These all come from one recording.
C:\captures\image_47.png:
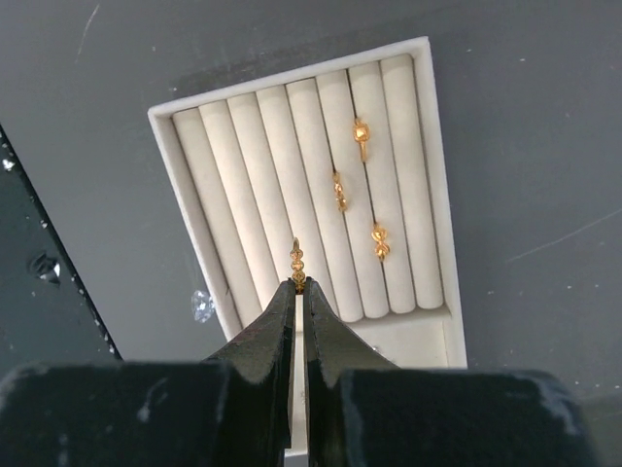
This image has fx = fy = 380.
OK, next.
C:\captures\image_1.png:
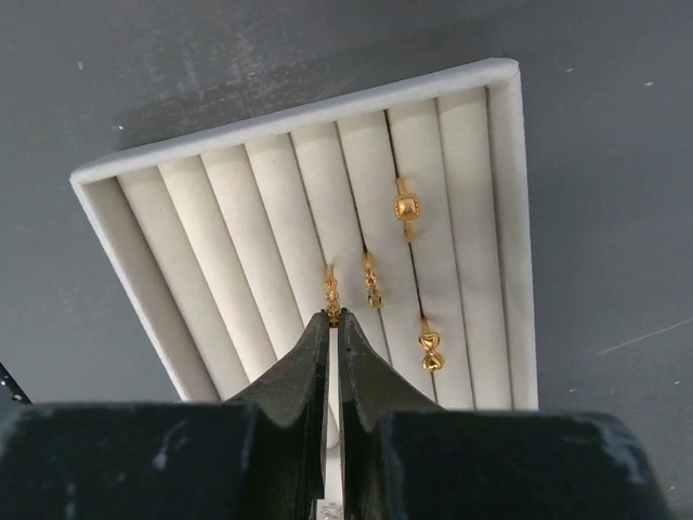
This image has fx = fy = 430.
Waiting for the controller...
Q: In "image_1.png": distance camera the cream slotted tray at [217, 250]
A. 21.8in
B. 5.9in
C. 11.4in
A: B. 5.9in
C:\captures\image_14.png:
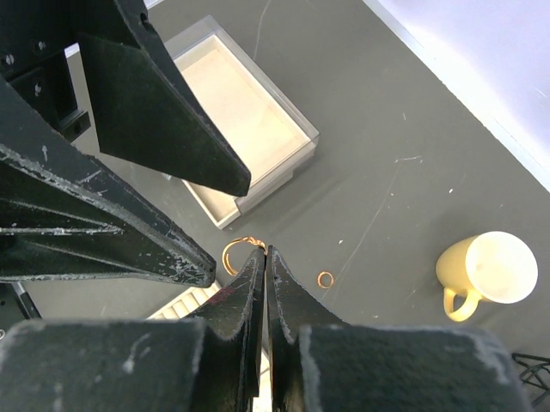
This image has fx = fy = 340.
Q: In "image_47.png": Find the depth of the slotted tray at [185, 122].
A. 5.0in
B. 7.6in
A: B. 7.6in
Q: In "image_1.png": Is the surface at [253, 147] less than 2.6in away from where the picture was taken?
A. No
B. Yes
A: A. No
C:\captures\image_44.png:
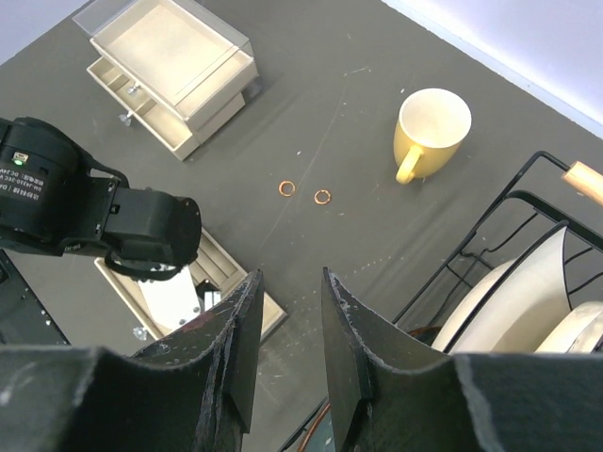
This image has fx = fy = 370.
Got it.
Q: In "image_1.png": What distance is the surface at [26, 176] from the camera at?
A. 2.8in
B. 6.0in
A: B. 6.0in
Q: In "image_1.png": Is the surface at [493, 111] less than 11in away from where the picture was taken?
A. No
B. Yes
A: B. Yes
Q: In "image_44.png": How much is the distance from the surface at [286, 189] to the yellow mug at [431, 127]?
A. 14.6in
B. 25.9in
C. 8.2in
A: C. 8.2in
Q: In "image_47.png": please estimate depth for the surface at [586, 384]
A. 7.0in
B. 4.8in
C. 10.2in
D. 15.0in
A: C. 10.2in
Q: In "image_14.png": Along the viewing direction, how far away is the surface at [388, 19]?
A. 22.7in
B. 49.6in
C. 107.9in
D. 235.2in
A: A. 22.7in
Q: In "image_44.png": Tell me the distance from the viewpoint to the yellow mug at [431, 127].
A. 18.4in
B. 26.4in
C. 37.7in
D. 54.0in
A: A. 18.4in
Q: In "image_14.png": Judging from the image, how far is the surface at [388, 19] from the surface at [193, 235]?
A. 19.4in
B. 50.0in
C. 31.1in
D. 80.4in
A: A. 19.4in
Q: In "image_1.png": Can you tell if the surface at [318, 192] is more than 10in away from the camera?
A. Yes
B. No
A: B. No
